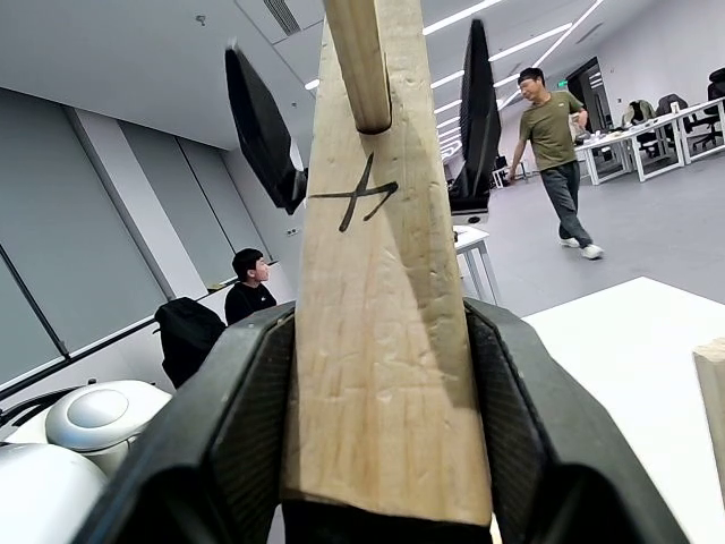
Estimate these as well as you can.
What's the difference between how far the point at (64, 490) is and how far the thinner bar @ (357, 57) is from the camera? 5.5 inches
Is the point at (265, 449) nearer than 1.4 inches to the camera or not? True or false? false
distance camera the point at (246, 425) 2.4 inches
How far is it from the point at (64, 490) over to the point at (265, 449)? 10.5 inches
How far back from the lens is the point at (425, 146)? 3.9 inches
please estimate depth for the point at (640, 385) 19.3 inches
